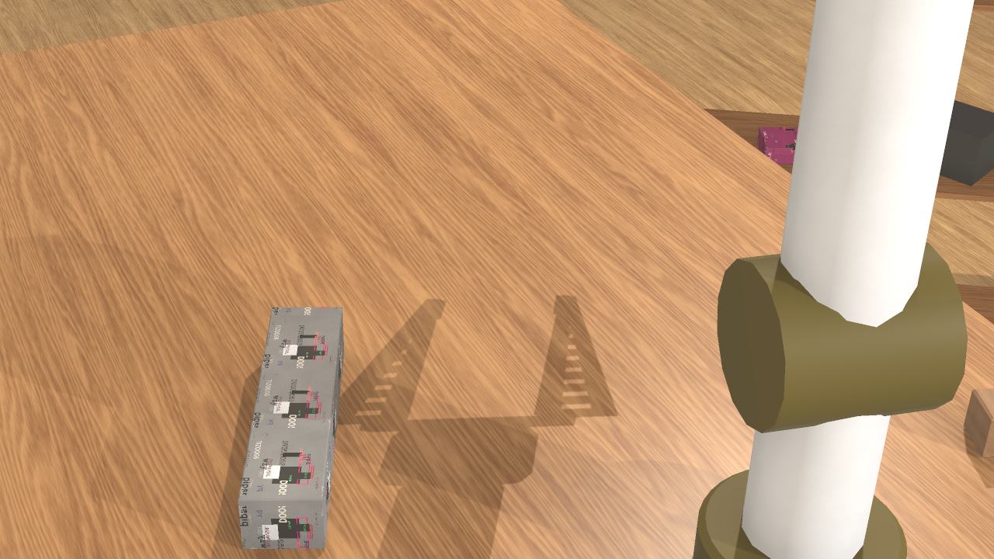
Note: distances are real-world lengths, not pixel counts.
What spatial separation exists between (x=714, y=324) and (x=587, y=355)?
0.099m

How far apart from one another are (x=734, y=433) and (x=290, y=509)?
0.941 ft

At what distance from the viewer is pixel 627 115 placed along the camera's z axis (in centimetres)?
129.1

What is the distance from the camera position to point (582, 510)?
85.3 cm

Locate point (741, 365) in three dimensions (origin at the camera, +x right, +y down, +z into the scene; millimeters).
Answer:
(122, 43, 728)

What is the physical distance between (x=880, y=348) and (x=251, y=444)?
361 millimetres

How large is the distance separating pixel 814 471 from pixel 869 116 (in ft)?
0.640

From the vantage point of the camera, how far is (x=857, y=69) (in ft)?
2.035

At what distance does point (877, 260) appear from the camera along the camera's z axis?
2.180 feet

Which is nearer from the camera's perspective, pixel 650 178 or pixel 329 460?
pixel 329 460

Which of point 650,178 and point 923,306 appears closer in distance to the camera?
point 923,306

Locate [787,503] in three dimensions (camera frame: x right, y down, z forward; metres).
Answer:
(0.149, 0.115, 0.748)

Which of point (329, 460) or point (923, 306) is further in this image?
point (329, 460)

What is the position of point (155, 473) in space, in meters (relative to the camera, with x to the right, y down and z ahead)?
(-0.204, 0.116, 0.872)

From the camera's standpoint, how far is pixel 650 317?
3.356 feet

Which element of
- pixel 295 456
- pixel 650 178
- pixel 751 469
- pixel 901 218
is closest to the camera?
pixel 901 218

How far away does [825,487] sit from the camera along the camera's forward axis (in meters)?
0.736

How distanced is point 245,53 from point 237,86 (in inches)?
2.90

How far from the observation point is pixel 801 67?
3428 millimetres

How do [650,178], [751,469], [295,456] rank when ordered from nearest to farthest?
[751,469]
[295,456]
[650,178]

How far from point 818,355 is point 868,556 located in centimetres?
15.6

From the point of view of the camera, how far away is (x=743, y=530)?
2.591ft

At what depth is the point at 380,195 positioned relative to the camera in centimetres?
116.1
